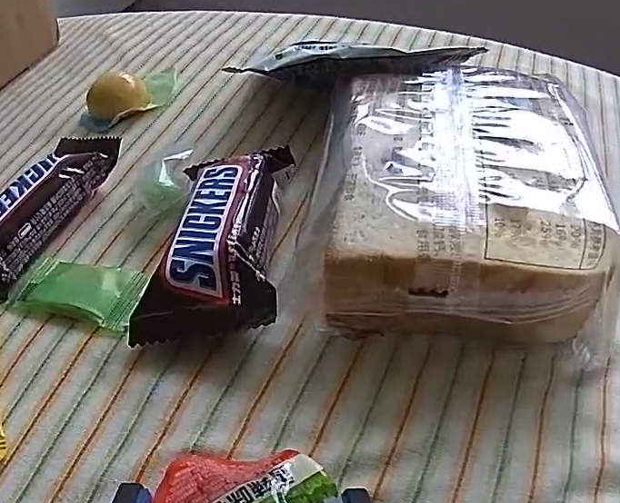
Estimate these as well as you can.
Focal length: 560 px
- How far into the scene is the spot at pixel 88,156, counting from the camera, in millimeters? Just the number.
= 195
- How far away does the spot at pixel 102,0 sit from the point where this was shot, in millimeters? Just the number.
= 681
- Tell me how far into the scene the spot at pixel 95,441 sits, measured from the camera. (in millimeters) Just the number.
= 130
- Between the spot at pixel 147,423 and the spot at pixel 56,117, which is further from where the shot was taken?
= spot at pixel 56,117
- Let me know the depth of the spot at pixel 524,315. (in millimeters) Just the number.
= 136
